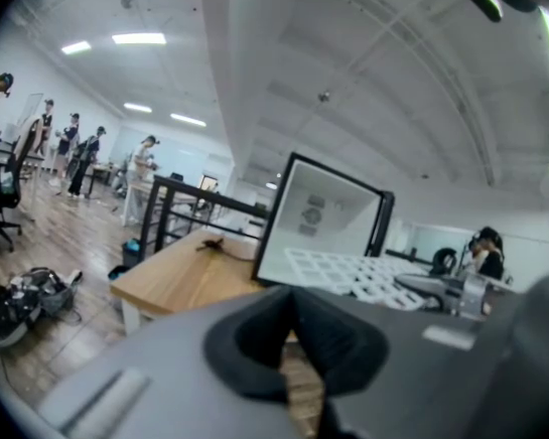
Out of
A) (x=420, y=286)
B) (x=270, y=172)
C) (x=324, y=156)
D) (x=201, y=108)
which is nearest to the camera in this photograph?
(x=420, y=286)

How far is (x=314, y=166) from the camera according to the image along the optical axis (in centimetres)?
48.1

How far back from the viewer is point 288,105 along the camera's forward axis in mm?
2796

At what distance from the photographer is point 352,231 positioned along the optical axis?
624 millimetres

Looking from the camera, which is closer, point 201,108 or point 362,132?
point 362,132

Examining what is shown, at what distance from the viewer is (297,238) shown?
0.701 metres

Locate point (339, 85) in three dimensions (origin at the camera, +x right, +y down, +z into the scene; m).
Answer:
(1.084, -2.330, 1.913)

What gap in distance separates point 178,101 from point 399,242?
25.098ft

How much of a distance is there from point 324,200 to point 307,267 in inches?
21.56

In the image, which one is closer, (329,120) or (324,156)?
(329,120)

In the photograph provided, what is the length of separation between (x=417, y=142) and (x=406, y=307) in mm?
4031

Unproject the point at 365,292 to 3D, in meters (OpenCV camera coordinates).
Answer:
(0.121, 0.101, 0.174)

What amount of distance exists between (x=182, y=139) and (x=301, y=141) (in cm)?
374.2

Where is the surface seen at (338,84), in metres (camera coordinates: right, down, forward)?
(1.059, -2.332, 1.897)

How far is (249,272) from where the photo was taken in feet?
1.973

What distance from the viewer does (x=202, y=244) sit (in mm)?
727

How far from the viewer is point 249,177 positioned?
5563 mm

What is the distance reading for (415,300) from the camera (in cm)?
14.8

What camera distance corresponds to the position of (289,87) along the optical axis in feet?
7.573

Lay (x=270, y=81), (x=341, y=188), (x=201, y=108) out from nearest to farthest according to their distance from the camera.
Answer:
(x=341, y=188) → (x=270, y=81) → (x=201, y=108)

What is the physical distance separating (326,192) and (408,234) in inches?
196.29

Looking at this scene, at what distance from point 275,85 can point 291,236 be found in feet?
10.382
